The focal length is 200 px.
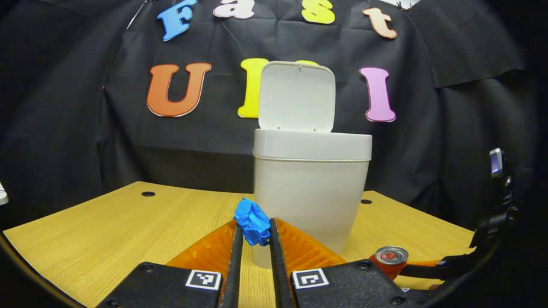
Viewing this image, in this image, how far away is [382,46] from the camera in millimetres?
716

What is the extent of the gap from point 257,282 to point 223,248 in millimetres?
241

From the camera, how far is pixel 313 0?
713 mm

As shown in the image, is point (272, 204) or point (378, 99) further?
point (378, 99)

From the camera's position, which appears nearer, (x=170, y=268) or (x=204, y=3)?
(x=170, y=268)

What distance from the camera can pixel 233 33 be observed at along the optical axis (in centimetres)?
72.5

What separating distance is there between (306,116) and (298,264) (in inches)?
16.02

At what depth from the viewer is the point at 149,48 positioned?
0.673m

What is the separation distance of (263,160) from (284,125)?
0.212 meters

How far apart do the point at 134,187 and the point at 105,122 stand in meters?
0.389

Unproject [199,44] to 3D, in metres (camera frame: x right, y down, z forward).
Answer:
(-0.343, -0.579, 0.719)

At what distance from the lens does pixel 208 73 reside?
2.415 feet

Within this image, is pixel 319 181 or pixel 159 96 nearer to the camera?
pixel 319 181

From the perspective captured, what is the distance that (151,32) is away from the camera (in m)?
0.660

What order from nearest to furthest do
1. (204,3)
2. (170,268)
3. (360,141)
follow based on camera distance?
1. (170,268)
2. (360,141)
3. (204,3)

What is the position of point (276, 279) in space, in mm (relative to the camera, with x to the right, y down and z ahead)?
(3, 72, 77)

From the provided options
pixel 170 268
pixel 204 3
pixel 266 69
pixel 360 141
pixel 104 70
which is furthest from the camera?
pixel 204 3

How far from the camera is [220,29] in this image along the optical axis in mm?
716

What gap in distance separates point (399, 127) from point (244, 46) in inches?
32.99

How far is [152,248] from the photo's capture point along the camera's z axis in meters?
0.293

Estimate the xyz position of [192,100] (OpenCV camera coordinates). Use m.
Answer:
(-0.349, -0.255, 0.742)

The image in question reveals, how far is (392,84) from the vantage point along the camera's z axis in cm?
72.7

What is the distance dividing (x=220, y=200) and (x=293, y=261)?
2.015 ft
